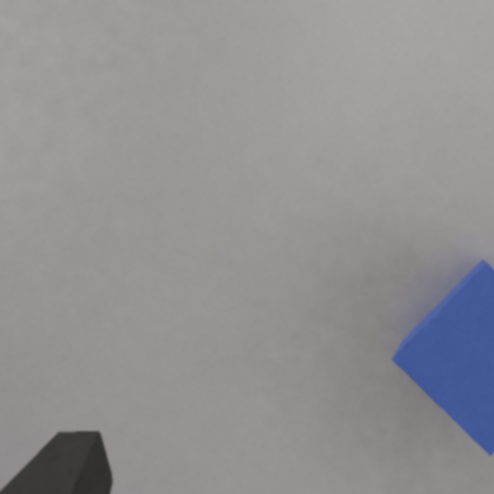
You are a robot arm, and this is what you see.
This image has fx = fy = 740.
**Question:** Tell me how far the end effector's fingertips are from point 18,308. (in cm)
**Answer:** 20.9 cm

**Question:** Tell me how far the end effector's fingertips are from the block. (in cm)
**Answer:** 10.6 cm

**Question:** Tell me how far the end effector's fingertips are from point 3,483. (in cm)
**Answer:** 22.3 cm

